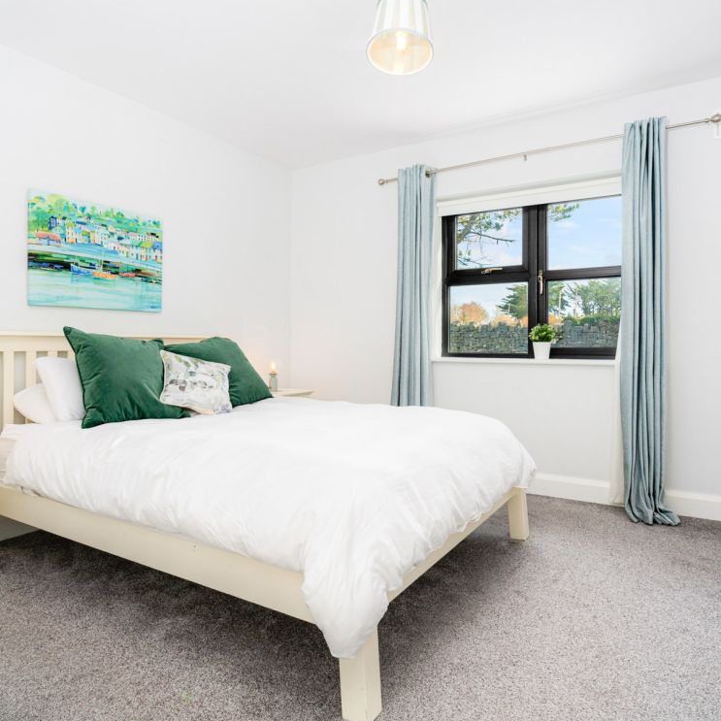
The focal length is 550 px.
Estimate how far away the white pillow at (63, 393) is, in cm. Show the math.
Endpoints: (53, 356), (69, 421)
Physical size ≈ 32.7 cm
Apparent size = √((69 - 53)² + (421 - 356)²) = 67 px
Distance = focal length · physical size / apparent size = 550 · 32.7 / 67 = 268.4 cm
